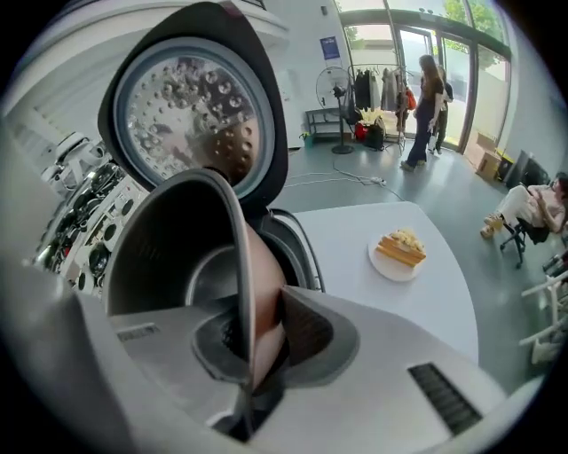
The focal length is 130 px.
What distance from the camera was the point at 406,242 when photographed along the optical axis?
0.23 metres

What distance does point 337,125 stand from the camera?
2396mm

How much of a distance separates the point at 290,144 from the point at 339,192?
207.1 centimetres

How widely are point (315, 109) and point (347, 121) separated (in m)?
0.72

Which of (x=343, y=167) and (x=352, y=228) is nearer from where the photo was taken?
(x=352, y=228)

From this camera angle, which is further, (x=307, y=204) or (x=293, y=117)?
(x=293, y=117)

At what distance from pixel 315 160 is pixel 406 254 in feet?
7.75

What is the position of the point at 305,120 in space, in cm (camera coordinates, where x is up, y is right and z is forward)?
(216.6, 47.4, 240.8)

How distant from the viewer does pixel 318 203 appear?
5.079 ft

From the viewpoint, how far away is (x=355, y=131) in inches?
88.70

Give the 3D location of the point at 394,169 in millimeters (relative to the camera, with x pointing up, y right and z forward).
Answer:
(774, 1631, 1557)

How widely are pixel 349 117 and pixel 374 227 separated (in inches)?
111.13

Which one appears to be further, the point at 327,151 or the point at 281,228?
the point at 327,151

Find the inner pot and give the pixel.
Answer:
[178, 258]

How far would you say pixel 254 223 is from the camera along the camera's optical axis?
22.5 cm

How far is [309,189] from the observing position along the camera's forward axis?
1.75m

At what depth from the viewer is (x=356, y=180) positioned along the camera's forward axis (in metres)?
1.62

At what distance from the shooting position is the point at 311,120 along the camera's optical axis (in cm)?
249.8
